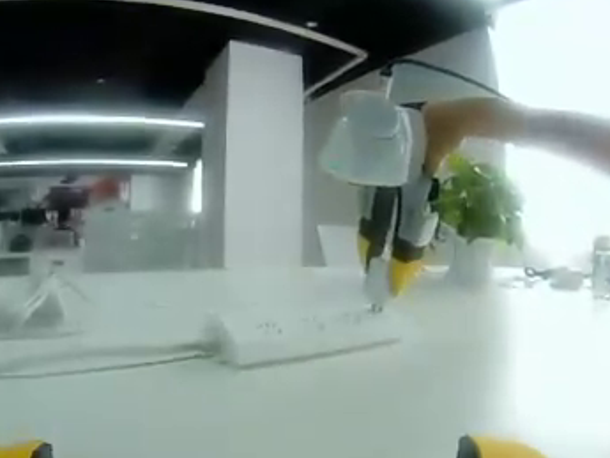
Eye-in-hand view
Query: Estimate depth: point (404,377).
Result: The camera is 0.286 m from point (404,377).
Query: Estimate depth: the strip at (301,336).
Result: The camera is 0.328 m from the strip at (301,336).
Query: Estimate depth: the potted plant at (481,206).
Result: The camera is 0.938 m from the potted plant at (481,206).
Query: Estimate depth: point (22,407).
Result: The camera is 0.166 m from point (22,407).
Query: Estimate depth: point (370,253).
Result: The camera is 0.408 m from point (370,253).
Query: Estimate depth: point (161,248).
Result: The camera is 1.319 m from point (161,248).
